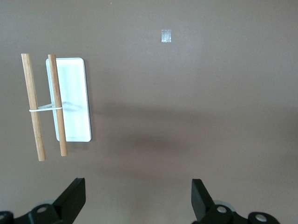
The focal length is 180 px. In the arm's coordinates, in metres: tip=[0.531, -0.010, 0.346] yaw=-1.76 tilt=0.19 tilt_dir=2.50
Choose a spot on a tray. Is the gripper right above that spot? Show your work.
Tray: at (70, 101)
Where the gripper would land: (156, 104)
Error right in the picture: about -0.247 m
Error up in the picture: about 0.012 m
Picture right, in the arm's axes = (cos(yaw), sin(yaw)) = (cos(-1.76), sin(-1.76)) = (-0.188, -0.982)
Picture up, in the arm's axes = (-sin(yaw), cos(yaw)) = (0.982, -0.188)
Move = error right * picture right + error up * picture up = -0.247 * (-0.188, -0.982) + 0.012 * (0.982, -0.188) = (0.058, 0.240) m
New position = tip + move = (0.531, -0.010) + (0.058, 0.240) = (0.589, 0.230) m
Distance to move = sqrt(0.058^2 + 0.240^2) = 0.247 m
Lined up (within 0.02 m)? 0.247 >= 0.02, so no
